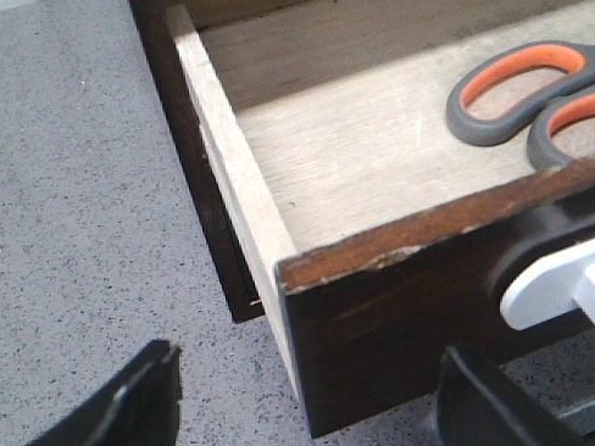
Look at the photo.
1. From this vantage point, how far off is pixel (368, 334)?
about 0.144 meters
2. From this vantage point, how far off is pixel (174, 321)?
about 0.352 meters
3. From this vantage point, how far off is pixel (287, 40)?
about 0.259 meters
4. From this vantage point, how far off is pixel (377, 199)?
about 0.228 meters
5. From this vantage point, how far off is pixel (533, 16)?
about 0.299 meters
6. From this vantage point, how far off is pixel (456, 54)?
about 0.280 meters
